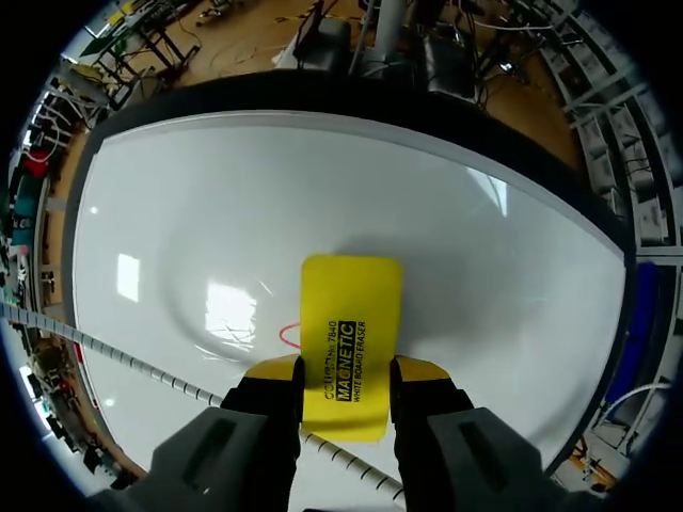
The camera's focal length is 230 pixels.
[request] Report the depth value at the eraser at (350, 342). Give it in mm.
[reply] About 95 millimetres from the camera.
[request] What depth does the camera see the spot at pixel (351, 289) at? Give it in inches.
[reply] Roughly 3.8 inches.
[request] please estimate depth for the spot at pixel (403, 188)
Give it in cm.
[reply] Around 14.2 centimetres.
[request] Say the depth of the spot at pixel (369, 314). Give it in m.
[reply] About 0.096 metres.
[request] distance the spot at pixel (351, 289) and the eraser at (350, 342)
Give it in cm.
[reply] Roughly 2.4 centimetres.
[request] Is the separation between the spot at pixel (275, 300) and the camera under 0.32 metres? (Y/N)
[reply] Y
